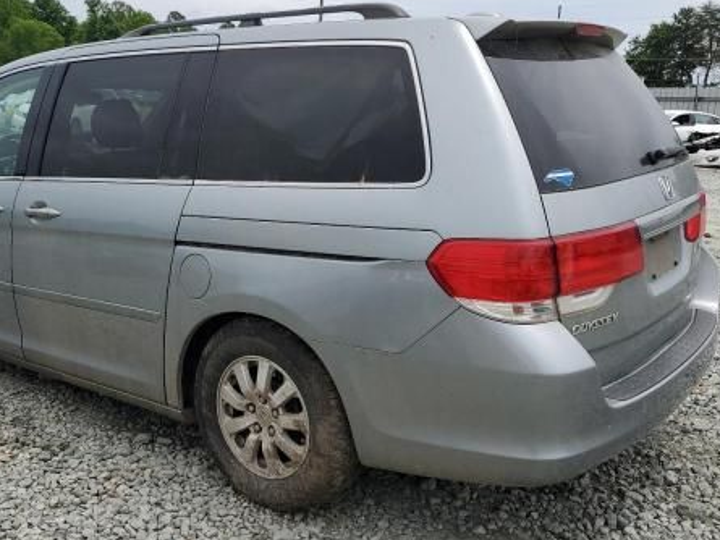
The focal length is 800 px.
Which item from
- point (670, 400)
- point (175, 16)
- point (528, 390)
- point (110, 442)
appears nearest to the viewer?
point (528, 390)

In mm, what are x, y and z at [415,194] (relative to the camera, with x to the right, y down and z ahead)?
(173, -240, 2586)

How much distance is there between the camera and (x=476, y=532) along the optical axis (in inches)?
120

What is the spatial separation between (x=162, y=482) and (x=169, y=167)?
4.28 ft

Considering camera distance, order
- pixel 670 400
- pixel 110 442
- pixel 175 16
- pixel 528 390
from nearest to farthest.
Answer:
pixel 528 390 < pixel 670 400 < pixel 110 442 < pixel 175 16

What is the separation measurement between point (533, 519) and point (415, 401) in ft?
2.93

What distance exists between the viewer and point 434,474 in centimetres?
269

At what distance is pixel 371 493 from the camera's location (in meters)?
3.26

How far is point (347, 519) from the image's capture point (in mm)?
3064

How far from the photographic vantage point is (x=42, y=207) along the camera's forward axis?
3.57 meters

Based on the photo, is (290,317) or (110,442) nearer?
(290,317)

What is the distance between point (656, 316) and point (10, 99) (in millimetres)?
3212

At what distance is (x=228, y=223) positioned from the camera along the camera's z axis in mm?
2940

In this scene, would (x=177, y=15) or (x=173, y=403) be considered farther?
(x=177, y=15)

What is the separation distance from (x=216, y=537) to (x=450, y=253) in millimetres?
1381

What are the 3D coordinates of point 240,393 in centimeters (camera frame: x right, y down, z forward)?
(-46, 47, 304)

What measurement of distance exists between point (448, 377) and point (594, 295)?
53 centimetres

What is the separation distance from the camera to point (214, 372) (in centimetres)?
308

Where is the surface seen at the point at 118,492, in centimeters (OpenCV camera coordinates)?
(-98, 90, 319)

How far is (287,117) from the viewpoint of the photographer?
9.74ft

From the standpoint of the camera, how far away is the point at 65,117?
3680 mm

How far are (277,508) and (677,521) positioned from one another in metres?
1.52
